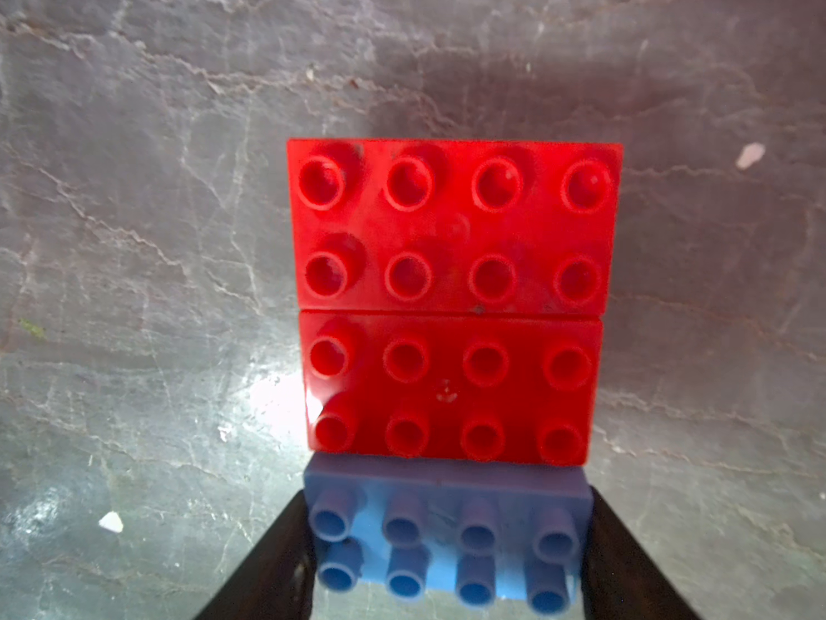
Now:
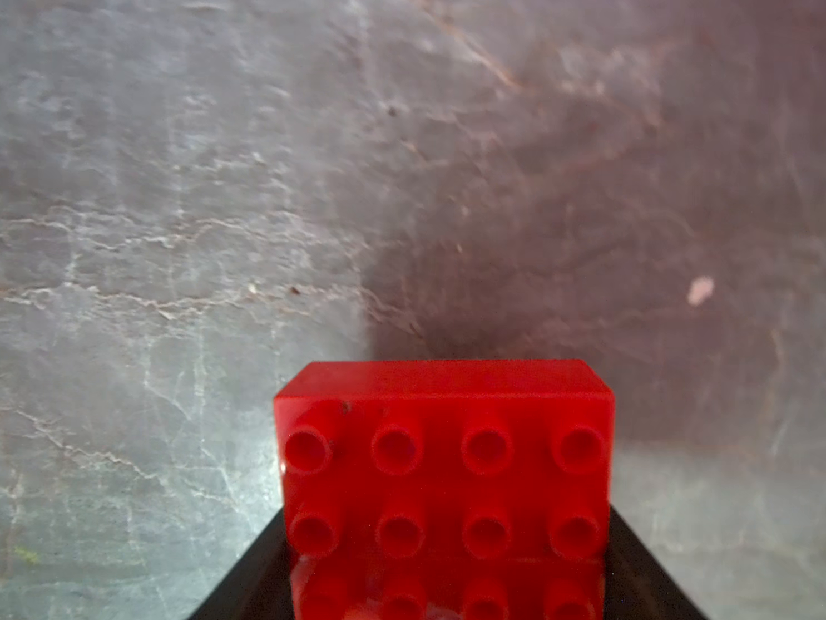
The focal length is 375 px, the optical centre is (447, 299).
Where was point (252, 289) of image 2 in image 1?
[310, 74]
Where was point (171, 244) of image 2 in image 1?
[231, 8]
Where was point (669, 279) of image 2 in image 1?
[724, 139]
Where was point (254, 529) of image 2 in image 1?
[272, 334]
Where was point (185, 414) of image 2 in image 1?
[219, 201]
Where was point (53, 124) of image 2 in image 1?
out of view
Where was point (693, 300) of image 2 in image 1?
[741, 165]
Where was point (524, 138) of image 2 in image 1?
out of view
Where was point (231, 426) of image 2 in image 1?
[266, 222]
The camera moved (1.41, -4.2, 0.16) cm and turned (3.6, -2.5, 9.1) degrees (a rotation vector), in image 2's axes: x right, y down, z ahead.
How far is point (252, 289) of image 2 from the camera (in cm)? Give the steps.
Match in image 1: (310, 74)
Lens distortion: small, but non-square pixels can throw off triangulation
Estimated depth ≈ 10.6 cm
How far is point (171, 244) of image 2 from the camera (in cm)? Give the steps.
Match in image 1: (231, 8)
Lens distortion: small, but non-square pixels can throw off triangulation
Estimated depth ≈ 10.5 cm
